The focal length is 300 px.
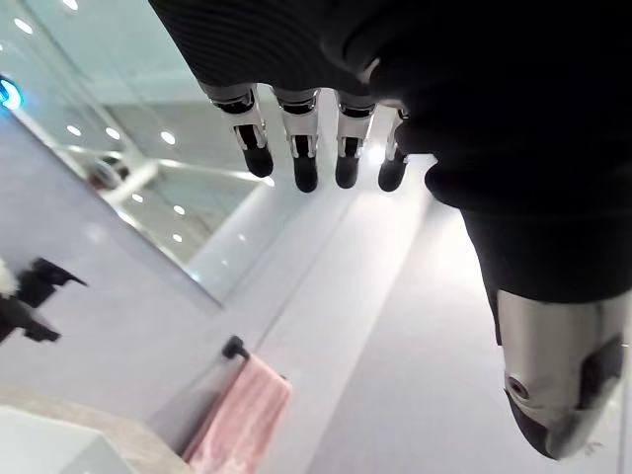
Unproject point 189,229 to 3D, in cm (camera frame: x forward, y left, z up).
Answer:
(66.8, 30.2, 3.7)

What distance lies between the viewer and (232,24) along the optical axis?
6.3 cm

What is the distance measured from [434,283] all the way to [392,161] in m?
1.33

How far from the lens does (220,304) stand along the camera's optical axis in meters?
0.75

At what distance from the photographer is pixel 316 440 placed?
124.7 cm

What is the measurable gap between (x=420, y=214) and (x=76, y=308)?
1.58 metres

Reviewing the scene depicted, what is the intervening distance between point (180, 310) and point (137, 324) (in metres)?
0.09

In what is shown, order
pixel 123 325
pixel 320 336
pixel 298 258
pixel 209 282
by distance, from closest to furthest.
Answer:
pixel 123 325 → pixel 209 282 → pixel 298 258 → pixel 320 336

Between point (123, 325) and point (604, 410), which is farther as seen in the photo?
point (123, 325)

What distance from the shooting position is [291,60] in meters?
0.07

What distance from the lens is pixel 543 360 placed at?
7.5cm

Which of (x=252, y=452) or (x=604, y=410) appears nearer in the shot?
(x=604, y=410)

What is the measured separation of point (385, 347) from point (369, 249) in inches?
17.04

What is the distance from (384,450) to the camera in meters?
1.09

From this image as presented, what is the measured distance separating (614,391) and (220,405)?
2.756ft

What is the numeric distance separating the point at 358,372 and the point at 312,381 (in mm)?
245

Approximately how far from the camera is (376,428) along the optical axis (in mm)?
1145

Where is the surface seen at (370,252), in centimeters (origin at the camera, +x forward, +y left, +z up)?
(135.8, -21.2, -2.8)

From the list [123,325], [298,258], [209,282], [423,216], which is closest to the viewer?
[123,325]

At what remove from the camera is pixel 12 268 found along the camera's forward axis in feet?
1.37

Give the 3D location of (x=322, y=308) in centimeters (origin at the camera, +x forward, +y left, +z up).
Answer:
(111.6, 0.7, -23.4)

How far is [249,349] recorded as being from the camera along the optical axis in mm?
843
